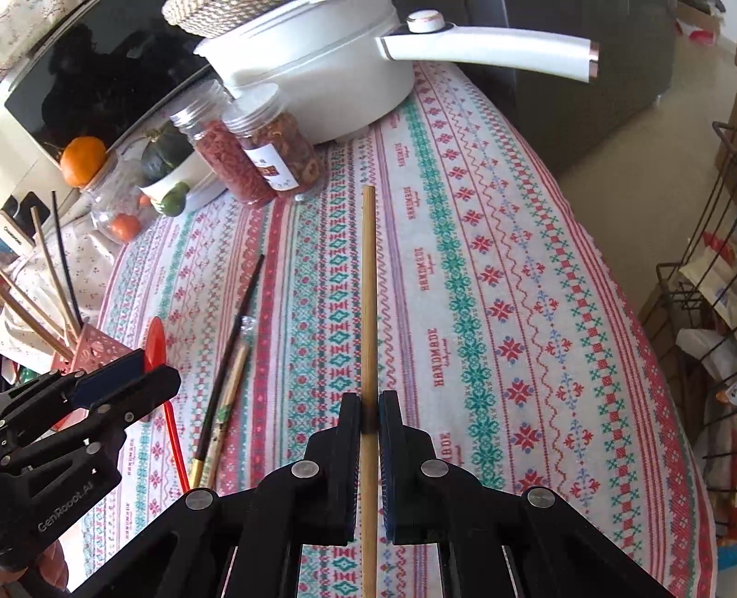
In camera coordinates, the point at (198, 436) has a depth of 24.9 centimetres.
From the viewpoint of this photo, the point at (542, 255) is 22.4 centimetres away.
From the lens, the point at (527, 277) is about 22.2 centimetres away.
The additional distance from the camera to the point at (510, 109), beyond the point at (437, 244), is 15.1 centimetres.
